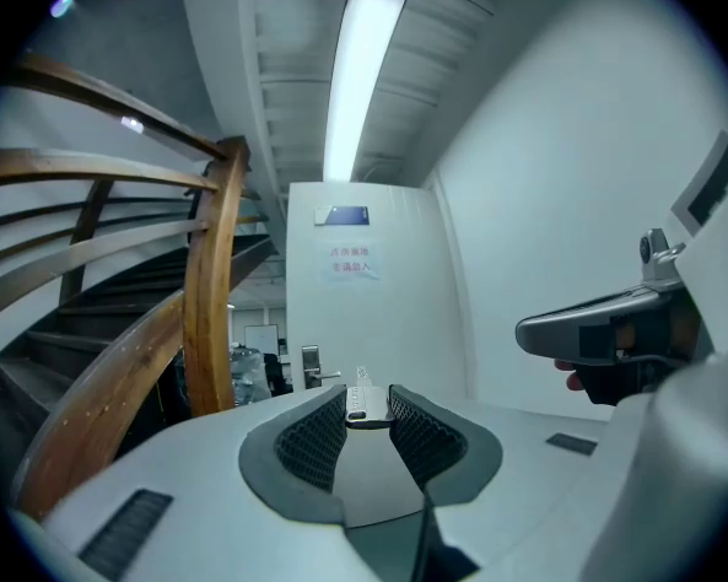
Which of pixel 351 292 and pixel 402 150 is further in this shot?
pixel 402 150

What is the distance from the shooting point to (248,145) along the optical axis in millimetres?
867

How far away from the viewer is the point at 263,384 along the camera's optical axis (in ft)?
4.14

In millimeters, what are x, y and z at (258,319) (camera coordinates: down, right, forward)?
(711, -2641, 4256)

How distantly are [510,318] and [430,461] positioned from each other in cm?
82.8

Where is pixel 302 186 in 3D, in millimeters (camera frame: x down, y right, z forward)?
(-571, -332, 909)

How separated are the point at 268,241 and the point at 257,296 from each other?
235.3cm

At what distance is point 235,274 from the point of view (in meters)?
1.13

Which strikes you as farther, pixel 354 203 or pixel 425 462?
pixel 354 203

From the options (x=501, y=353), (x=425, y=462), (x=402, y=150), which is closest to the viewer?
(x=425, y=462)

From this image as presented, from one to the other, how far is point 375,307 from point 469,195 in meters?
0.74

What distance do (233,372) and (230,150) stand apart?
1.32 metres

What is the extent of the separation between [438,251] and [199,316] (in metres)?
1.19

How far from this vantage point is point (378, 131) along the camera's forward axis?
3.669ft

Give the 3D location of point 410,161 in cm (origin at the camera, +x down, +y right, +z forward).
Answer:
(-103.7, 36.8, 129.2)

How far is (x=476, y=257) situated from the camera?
810mm

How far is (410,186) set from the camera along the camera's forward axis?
1.33m

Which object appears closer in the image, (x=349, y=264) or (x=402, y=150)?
(x=349, y=264)

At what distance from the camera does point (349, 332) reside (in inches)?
31.88

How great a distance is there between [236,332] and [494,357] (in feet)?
16.97

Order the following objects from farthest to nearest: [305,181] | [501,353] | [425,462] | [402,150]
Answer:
[305,181] > [402,150] > [501,353] > [425,462]

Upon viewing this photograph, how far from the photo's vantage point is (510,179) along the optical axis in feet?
1.92

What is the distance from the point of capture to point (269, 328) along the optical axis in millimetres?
4065
